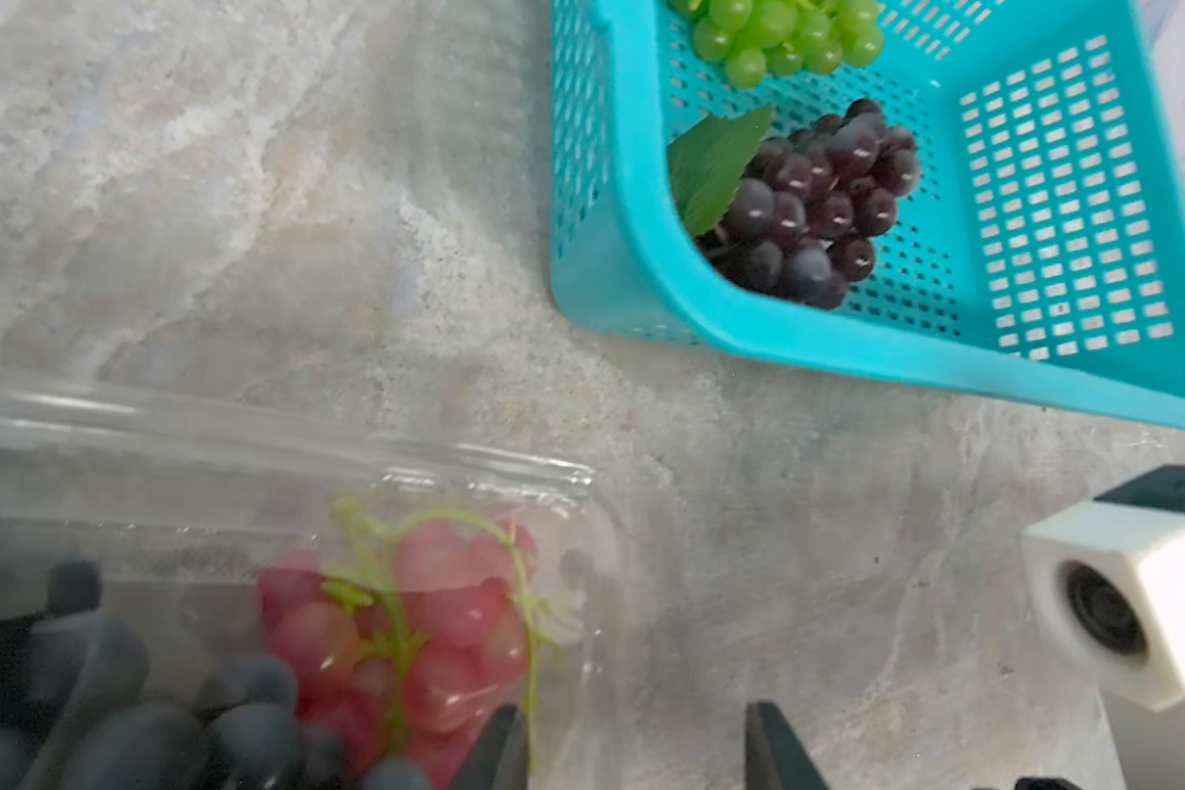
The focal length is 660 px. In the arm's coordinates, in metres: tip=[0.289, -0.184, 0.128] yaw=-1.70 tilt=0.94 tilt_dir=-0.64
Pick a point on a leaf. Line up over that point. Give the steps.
Leaf: pixel (702, 200)
Where the gripper would land: (470, 677)
Offset right in the image ~ 0.061 m
Offset up in the image ~ 0.129 m
Image right, in the arm's axes = (cos(yaw), sin(yaw)) = (cos(-1.70), sin(-1.70)) = (-0.129, -0.992)
Image up, in the arm's axes = (-sin(yaw), cos(yaw)) = (0.992, -0.129)
Move = offset right * image right + offset up * image up = 0.061 * (-0.129, -0.992) + 0.129 * (0.992, -0.129) = (0.120, -0.077) m
New position = tip + move = (0.289, -0.184) + (0.120, -0.077) = (0.409, -0.261) m
Length of the move = sqrt(0.120**2 + (-0.077)**2) = 0.143 m
Lined up before moving (within 0.02 m)? 0.143 >= 0.02, so no
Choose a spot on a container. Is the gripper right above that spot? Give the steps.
Container: pixel (187, 493)
Where the gripper would land: (470, 677)
Offset right in the image ~ -0.061 m
Offset up in the image ~ 0.040 m
Image right, in the arm's axes = (cos(yaw), sin(yaw)) = (cos(-1.70), sin(-1.70)) = (-0.129, -0.992)
Image up, in the arm's axes = (-sin(yaw), cos(yaw)) = (0.992, -0.129)
Move = offset right * image right + offset up * image up = -0.061 * (-0.129, -0.992) + 0.040 * (0.992, -0.129) = (0.048, 0.055) m
New position = tip + move = (0.289, -0.184) + (0.048, 0.055) = (0.337, -0.129) m
Length of the move = sqrt(0.048**2 + 0.055**2) = 0.073 m
Lined up (within 0.02 m)? 0.073 >= 0.02, so no
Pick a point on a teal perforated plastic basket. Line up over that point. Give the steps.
Teal perforated plastic basket: pixel (1035, 293)
Where the gripper would land: (470, 677)
Offset right in the image ~ 0.317 m
Offset up in the image ~ 0.166 m
Image right, in the arm's axes = (cos(yaw), sin(yaw)) = (cos(-1.70), sin(-1.70)) = (-0.129, -0.992)
Image up, in the arm's axes = (-sin(yaw), cos(yaw)) = (0.992, -0.129)
Move = offset right * image right + offset up * image up = 0.317 * (-0.129, -0.992) + 0.166 * (0.992, -0.129) = (0.124, -0.336) m
New position = tip + move = (0.289, -0.184) + (0.124, -0.336) = (0.413, -0.520) m
Length of the move = sqrt(0.124**2 + (-0.336)**2) = 0.358 m
Lined up before moving (within 0.02 m)? 0.358 >= 0.02, so no
